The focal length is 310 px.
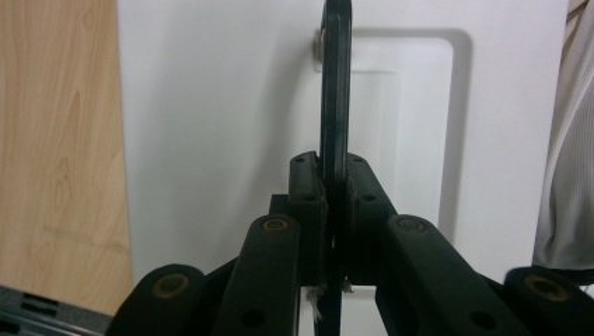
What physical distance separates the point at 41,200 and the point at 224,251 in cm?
27.3

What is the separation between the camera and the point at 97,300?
1.132 feet

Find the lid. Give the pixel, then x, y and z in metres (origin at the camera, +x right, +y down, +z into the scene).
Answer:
[212, 105], at (-0.051, -0.037, 0.182)

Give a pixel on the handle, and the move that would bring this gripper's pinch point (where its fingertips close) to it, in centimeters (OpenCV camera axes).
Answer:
(334, 105), offset (0.1, -2.5, -2.8)

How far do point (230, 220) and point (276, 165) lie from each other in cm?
4.6

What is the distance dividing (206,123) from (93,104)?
0.213 metres

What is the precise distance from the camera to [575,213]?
32.9 centimetres

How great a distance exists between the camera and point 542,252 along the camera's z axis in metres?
0.365

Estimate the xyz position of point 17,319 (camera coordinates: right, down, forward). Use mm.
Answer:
(-331, 180, 359)

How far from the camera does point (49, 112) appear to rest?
320 mm

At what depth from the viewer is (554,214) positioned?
34.4 centimetres

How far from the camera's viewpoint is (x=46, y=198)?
1.089ft

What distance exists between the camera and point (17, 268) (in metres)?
0.343

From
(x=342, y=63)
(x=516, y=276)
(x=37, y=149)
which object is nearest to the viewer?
(x=516, y=276)

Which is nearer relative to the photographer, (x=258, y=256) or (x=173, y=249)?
(x=258, y=256)

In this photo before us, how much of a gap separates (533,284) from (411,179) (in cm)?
13.7

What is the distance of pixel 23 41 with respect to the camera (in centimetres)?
31.2

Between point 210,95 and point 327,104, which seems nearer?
point 327,104

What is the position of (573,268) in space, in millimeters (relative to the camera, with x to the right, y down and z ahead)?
(338, 122, 369)
